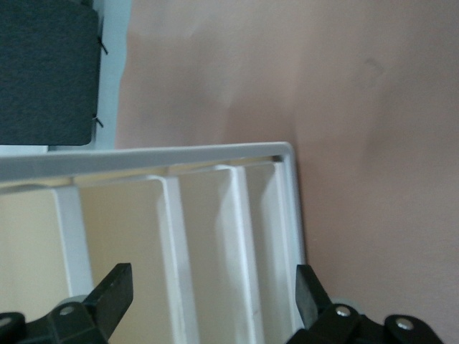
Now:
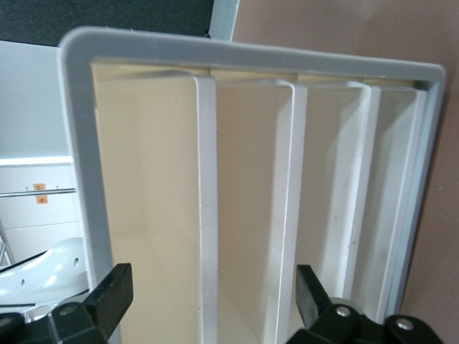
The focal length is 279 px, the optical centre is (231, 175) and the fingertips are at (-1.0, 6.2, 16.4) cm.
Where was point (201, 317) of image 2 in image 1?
out of view
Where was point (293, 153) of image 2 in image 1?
[176, 241]
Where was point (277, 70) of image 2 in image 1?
[143, 168]
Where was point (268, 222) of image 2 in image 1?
[167, 317]
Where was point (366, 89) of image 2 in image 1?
[232, 170]
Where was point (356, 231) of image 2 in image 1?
[255, 300]
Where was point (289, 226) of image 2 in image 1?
[187, 317]
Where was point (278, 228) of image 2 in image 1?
[178, 321]
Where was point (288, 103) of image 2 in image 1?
[162, 195]
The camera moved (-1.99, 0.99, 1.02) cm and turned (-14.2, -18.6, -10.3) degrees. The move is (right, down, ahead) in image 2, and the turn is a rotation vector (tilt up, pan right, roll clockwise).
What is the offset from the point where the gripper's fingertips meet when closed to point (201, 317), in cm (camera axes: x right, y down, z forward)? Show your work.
Match in image 1: out of view, so can't triangulate
Depth by eye ≈ 19.5 cm
Right of the camera = (x − centre x) × depth ÷ focal length = (201 − 231) × 19.5 ÷ 279 = -2.1 cm
Down from the camera = (y − centre y) × depth ÷ focal length = (317 − 175) × 19.5 ÷ 279 = 9.9 cm
Offset = (right, down, depth) − fingertips = (-2.1, 9.9, 19.5) − (-1.0, 6.2, 16.4) = (-1.1, 3.7, 3.1) cm
Between the fingers? no
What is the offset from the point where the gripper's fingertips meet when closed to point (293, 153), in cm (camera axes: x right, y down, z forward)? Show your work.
Match in image 1: (176, 241)
Lens distortion: small
Corrected for the turn = (176, 241) rotated by (14.2, 18.6, 10.3) degrees = (263, 168)
Shift in x = 263 − 293 = -30 px
Pixels from centre = 263 − 231 = 32 px
Depth = (focal length × move right − pixels from centre × move ahead) ÷ shift = (279 × (-1.99) − 32 × 1.02) ÷ (-30) = (-555.21 − 32.64) ÷ (-30) = -587.85 ÷ (-30) = 19.6 cm
Right of the camera = (x − centre x) × depth ÷ focal length = (293 − 231) × 19.6 ÷ 279 = 4.4 cm
Down from the camera = (y − centre y) × depth ÷ focal length = (153 − 175) × 19.6 ÷ 279 = -1.5 cm
Offset = (right, down, depth) − fingertips = (4.4, -1.5, 19.6) − (-1.0, 6.2, 16.4) = (5.4, -7.7, 3.2) cm
Between the fingers? no
